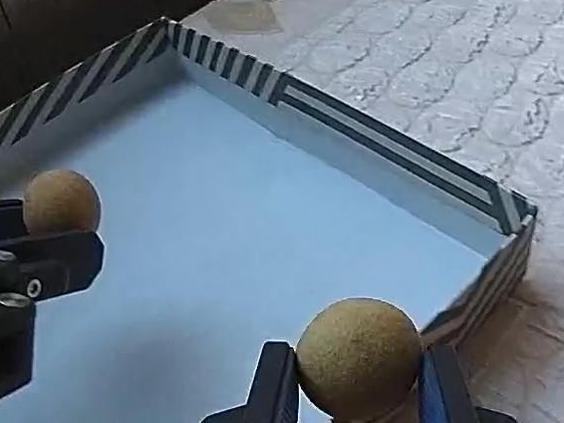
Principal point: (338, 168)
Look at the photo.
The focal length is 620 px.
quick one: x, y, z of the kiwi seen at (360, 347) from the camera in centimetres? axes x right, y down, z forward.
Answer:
(0.3, 2.6, 11.4)
